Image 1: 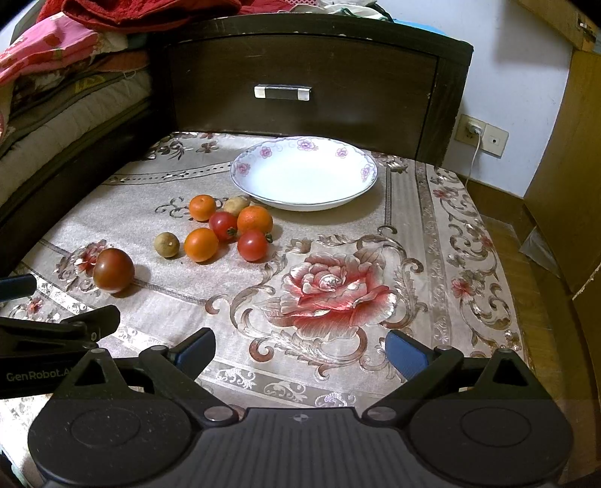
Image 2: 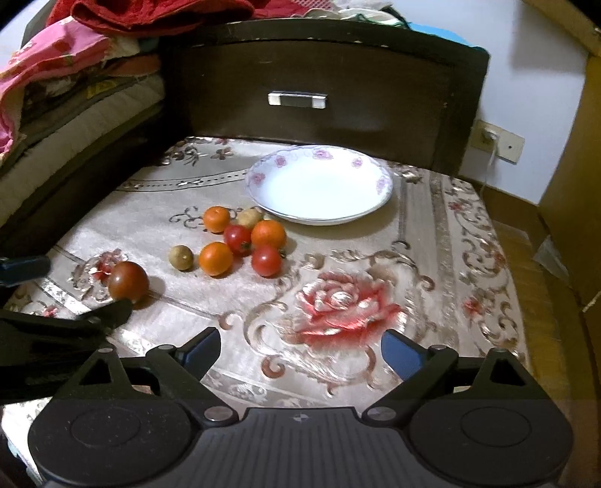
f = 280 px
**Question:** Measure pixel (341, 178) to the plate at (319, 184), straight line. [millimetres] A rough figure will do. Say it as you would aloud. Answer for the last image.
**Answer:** Thirty-two millimetres

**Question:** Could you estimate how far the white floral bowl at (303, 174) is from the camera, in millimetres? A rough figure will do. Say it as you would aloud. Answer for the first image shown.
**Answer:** Three hundred fifty-eight millimetres

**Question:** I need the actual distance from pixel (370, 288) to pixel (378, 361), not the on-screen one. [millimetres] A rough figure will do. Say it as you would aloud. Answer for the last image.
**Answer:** Seventy-three millimetres

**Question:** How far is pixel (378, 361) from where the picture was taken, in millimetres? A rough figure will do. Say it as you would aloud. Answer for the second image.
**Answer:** Two hundred millimetres

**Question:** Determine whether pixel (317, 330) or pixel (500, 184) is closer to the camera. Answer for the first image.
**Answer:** Pixel (317, 330)

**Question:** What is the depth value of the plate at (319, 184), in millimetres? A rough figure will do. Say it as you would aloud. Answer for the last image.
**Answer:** Three hundred sixty millimetres

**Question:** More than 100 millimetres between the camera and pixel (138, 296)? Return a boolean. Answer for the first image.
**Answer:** True

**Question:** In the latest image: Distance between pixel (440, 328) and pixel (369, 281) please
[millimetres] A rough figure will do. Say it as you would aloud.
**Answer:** Seventy-nine millimetres

